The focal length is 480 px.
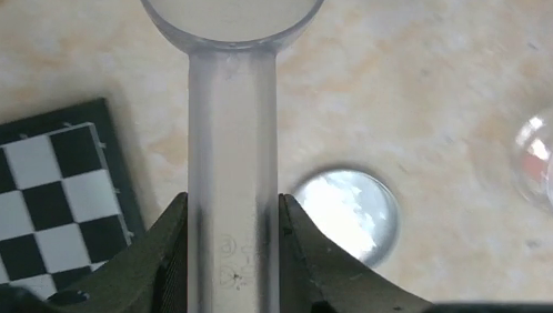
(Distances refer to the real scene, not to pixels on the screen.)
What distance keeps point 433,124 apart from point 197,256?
27.6cm

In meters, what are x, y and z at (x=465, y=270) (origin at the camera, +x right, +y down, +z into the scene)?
(0.146, 0.088, 0.387)

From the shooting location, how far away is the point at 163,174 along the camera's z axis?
0.370 meters

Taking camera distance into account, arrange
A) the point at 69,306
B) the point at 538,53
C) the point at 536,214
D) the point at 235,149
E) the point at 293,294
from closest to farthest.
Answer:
the point at 69,306, the point at 293,294, the point at 235,149, the point at 538,53, the point at 536,214

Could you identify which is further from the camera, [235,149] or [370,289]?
[235,149]

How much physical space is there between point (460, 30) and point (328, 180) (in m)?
0.141

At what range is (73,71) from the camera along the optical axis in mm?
351

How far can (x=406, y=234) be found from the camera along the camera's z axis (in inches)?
14.99

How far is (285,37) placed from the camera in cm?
11.2

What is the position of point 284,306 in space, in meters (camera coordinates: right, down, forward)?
(0.002, 0.035, 0.114)

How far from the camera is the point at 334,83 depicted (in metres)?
0.353

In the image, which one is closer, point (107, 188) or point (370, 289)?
point (370, 289)

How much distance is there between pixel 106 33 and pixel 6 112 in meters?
0.104

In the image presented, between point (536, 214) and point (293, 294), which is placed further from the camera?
point (536, 214)

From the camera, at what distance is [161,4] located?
0.361 feet

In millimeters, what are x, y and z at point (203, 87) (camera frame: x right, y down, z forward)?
(-18, -17, 116)

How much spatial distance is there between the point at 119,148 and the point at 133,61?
0.066 m

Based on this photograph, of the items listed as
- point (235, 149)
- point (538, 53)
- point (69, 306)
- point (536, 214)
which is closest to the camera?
point (69, 306)

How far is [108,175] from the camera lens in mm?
349

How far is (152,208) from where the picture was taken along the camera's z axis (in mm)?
376

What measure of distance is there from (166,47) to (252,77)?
0.821 ft

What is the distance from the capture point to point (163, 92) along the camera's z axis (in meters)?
0.355
